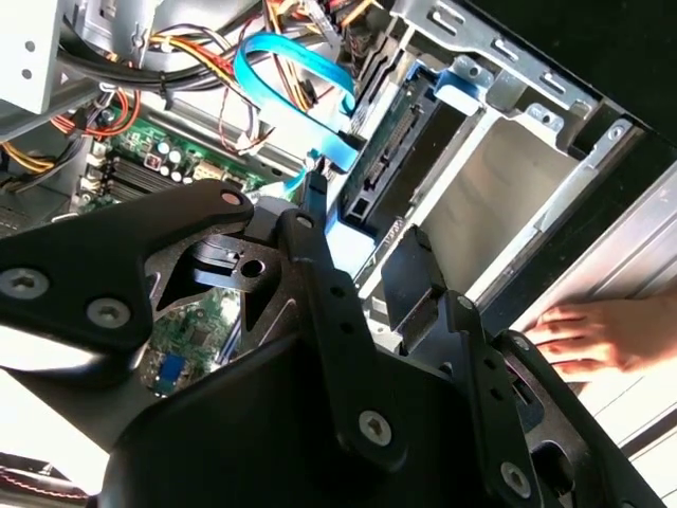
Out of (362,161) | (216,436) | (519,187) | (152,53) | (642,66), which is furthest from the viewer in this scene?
(152,53)

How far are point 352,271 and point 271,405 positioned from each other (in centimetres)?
13.2

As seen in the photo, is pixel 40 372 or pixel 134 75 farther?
pixel 134 75

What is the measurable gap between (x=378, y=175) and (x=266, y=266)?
8.4 cm

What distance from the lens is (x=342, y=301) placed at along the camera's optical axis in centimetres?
8.8

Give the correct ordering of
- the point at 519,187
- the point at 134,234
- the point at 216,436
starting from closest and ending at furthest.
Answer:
1. the point at 216,436
2. the point at 134,234
3. the point at 519,187

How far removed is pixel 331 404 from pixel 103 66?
0.755 ft

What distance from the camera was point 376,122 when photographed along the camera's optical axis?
172mm

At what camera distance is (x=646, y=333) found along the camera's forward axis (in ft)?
1.291

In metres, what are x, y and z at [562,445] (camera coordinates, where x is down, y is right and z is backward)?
(0.046, 0.054, -0.100)

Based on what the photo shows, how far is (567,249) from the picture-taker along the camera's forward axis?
0.175 m

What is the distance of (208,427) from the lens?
0.061 metres

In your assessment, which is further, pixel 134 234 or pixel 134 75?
pixel 134 75

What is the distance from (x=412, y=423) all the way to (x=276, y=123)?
10.1 cm

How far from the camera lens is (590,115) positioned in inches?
5.95

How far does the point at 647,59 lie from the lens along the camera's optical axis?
136mm

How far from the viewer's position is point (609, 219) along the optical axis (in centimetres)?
16.7

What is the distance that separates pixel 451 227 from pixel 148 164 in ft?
0.731

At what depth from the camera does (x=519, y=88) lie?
16.0 cm

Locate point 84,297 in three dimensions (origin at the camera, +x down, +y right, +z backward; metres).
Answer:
(0.007, -0.041, -0.067)

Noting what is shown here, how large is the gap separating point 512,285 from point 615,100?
82 millimetres

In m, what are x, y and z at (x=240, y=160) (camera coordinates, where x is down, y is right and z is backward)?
(-0.070, -0.074, -0.321)

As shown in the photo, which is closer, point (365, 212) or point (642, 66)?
point (642, 66)
